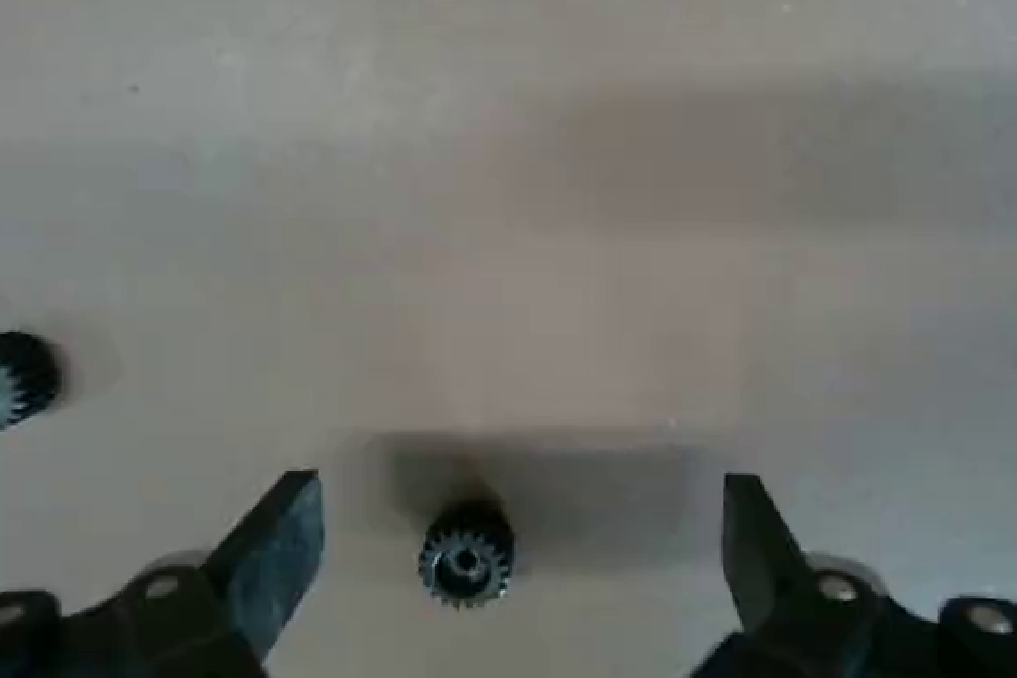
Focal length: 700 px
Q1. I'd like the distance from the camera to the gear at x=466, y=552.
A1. 16.3 centimeters from the camera.

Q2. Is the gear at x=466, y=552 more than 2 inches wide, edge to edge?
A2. No

